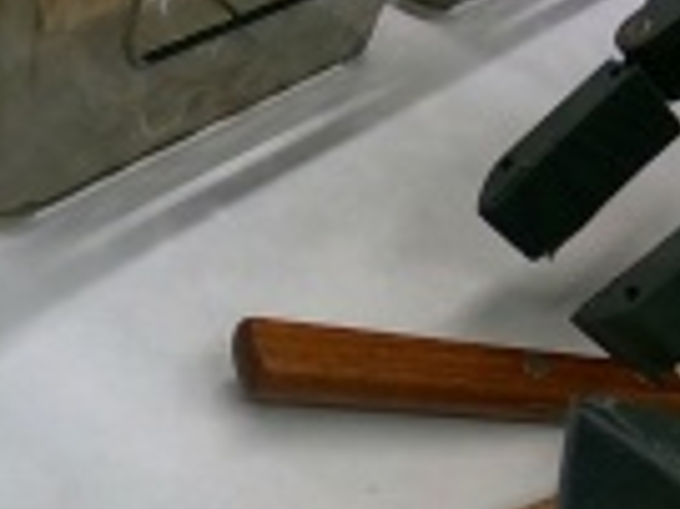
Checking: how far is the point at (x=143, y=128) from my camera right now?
257 mm
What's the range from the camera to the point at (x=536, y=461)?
231 mm
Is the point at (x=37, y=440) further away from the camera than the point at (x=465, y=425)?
No
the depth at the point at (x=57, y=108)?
225 mm
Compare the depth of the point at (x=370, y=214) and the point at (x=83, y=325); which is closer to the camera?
The point at (x=83, y=325)
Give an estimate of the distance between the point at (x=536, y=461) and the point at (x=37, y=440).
101 mm
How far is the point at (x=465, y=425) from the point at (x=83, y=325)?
81 mm
